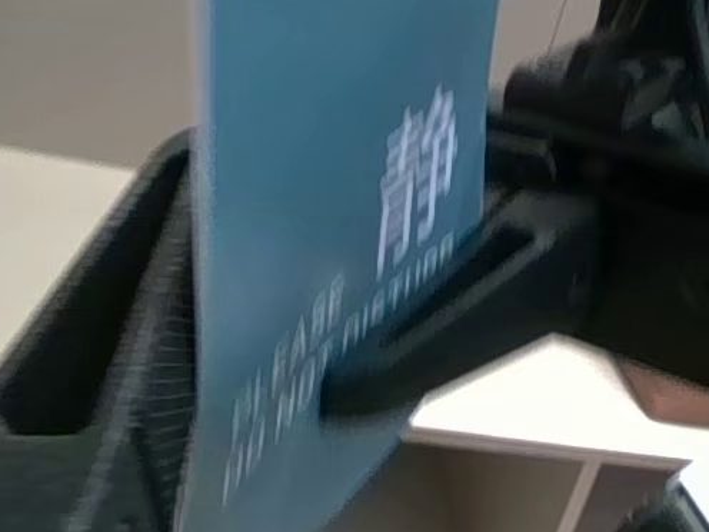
Of the spot at (313, 19) and the spot at (583, 205), the shallower in depth is the spot at (313, 19).
Between the spot at (25, 192) and the spot at (392, 345), the one that lies farther from the camera is the spot at (25, 192).
Seen from the camera, the spot at (302, 228) lies at a depth of 13.5 cm.
By my estimate, the spot at (556, 286) is 20.0 cm from the camera.
The spot at (392, 345) and the spot at (25, 192) are 107.9 cm apart.
